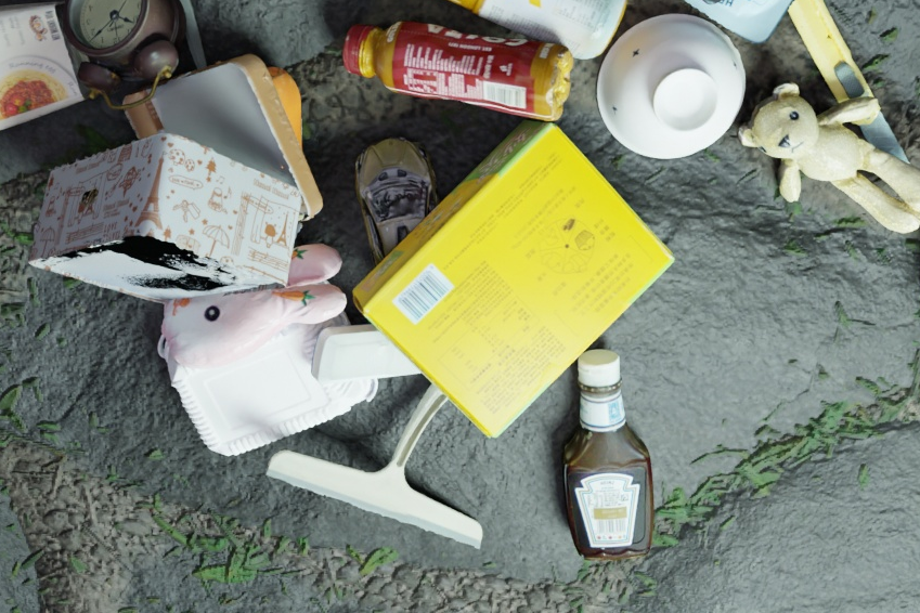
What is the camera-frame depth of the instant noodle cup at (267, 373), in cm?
88.0
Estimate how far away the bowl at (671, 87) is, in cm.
77.8
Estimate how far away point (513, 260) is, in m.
0.77
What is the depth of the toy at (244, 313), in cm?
83.0
